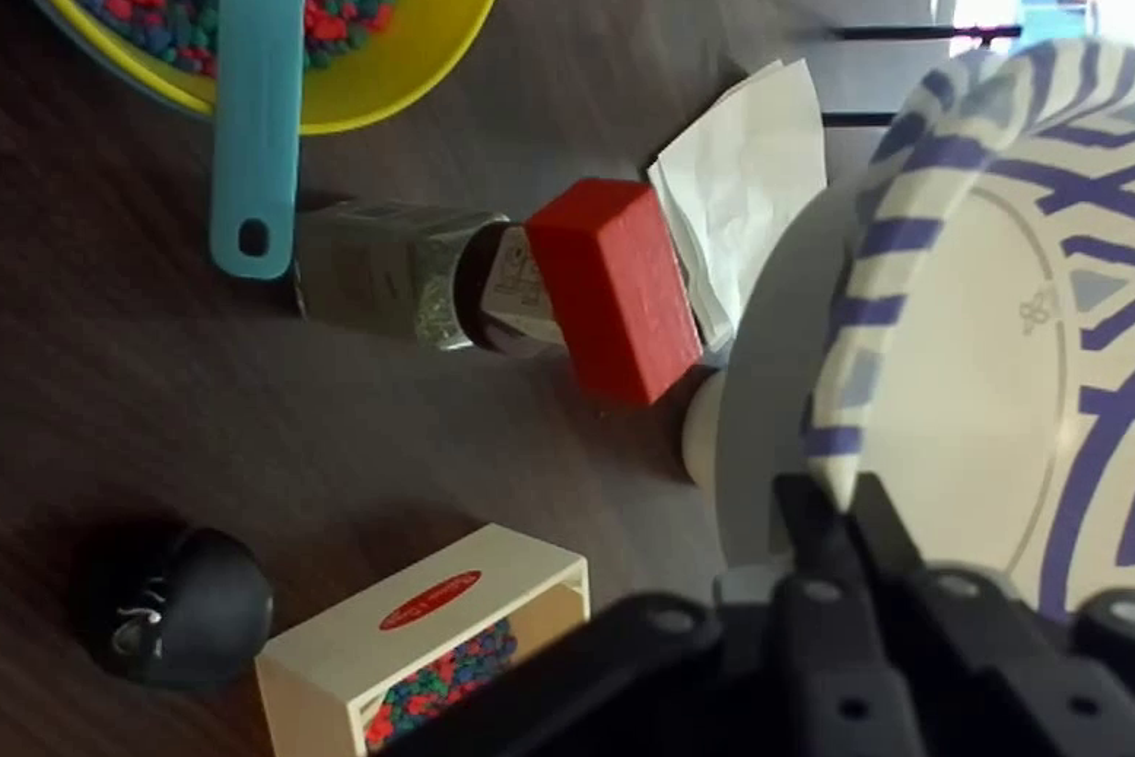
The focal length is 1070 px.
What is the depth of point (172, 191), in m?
0.36
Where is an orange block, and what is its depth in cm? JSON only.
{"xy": [598, 229], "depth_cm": 28.8}
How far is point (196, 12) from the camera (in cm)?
31.1
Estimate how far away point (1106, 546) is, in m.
0.24
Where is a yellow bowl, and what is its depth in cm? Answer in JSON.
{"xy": [372, 80], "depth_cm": 34.7}
